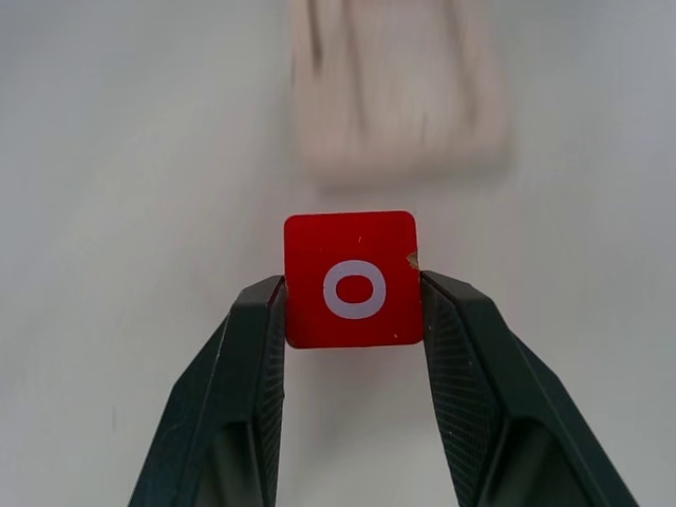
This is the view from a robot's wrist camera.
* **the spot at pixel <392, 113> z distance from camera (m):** 0.130
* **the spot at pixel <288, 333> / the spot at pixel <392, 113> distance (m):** 0.077
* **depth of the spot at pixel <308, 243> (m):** 0.099
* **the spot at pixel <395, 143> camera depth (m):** 0.128
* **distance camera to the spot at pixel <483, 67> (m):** 0.132
